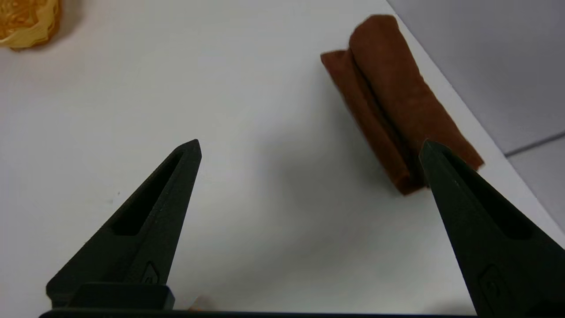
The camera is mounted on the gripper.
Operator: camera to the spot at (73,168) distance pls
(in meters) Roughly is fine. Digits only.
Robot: 0.28
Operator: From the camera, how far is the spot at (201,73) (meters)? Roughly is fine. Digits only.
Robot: 0.33
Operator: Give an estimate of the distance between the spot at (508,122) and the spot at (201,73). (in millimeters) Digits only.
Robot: 365
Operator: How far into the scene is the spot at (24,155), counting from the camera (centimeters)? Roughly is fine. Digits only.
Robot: 28
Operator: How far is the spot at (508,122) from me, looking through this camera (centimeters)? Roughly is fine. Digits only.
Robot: 34
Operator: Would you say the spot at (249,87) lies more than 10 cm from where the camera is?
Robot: Yes
